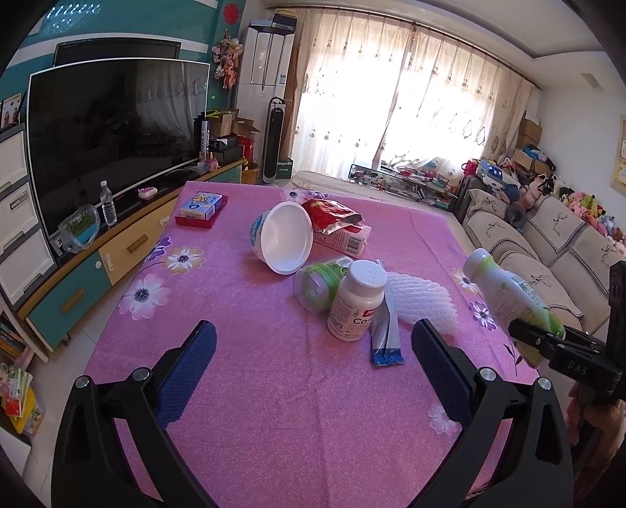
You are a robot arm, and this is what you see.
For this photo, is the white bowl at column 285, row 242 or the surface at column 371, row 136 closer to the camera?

the white bowl at column 285, row 242

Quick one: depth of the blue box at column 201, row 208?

37.3 cm

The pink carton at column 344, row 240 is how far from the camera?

37.1 cm

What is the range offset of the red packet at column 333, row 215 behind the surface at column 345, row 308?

12.0 cm

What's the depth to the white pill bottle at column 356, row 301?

21.7 cm

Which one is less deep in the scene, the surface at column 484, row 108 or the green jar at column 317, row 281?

the green jar at column 317, row 281

